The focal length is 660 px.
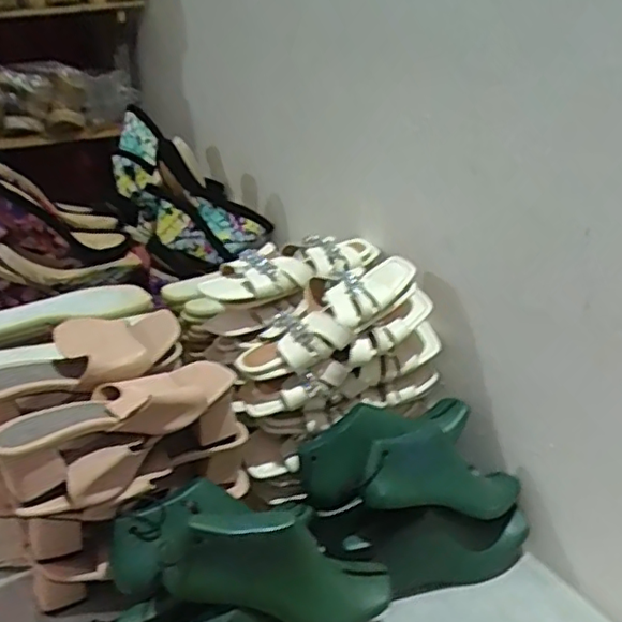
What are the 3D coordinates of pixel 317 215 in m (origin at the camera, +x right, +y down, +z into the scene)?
(0.012, -0.162, 1.110)

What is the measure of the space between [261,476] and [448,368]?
0.28 m

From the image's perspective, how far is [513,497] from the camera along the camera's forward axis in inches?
30.14

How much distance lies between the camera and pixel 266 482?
0.79 m

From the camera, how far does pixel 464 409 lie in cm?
81.2

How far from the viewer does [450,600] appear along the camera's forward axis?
740 millimetres

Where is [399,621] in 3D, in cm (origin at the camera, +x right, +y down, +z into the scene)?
(9.7, 34.0, 71.3)

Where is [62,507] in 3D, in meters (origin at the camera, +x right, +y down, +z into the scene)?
(-0.231, 0.183, 0.608)

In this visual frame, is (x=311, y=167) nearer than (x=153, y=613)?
No

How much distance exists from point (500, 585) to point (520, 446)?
0.16m

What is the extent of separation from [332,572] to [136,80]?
116.8cm

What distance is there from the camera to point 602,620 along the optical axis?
2.353 ft

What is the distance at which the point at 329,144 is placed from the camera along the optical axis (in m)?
1.11

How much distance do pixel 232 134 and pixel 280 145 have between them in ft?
0.36

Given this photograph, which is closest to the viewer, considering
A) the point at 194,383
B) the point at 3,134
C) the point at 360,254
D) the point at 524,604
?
the point at 194,383

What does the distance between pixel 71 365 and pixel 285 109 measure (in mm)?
629

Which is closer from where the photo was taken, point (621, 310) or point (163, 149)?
point (621, 310)

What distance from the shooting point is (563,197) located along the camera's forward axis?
0.66 meters

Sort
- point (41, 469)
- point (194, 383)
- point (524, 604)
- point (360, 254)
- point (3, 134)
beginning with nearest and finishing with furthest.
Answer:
1. point (41, 469)
2. point (194, 383)
3. point (524, 604)
4. point (360, 254)
5. point (3, 134)

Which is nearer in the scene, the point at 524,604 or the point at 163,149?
the point at 524,604

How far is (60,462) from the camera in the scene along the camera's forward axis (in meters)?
0.60

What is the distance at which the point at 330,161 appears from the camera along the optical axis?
111.0cm

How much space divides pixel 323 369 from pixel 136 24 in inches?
32.59
